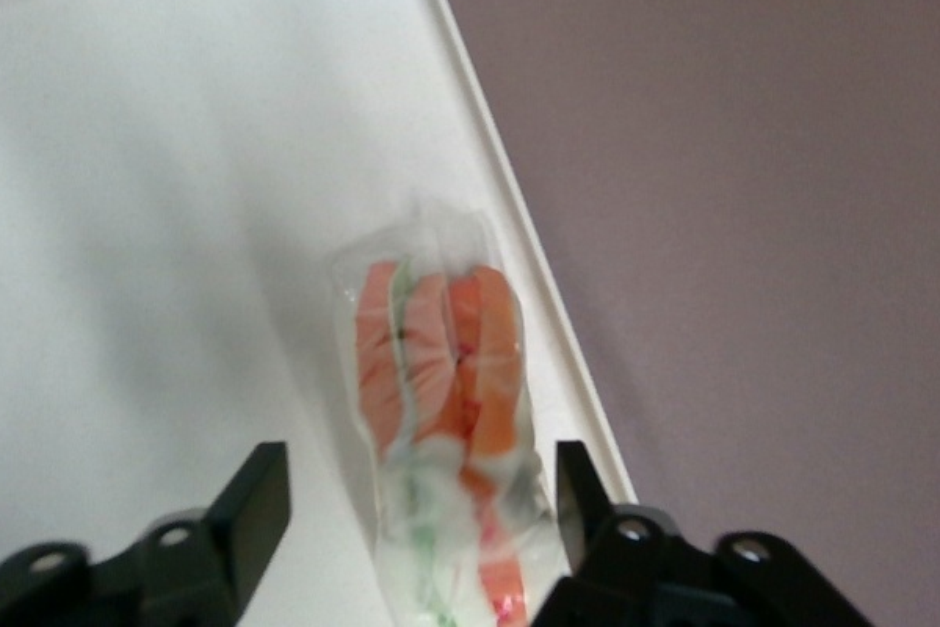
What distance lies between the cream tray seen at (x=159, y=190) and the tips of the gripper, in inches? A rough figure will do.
6
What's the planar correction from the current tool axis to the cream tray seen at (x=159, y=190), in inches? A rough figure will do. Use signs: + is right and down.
[-4, -3]
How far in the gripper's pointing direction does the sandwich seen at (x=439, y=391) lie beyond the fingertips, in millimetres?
35
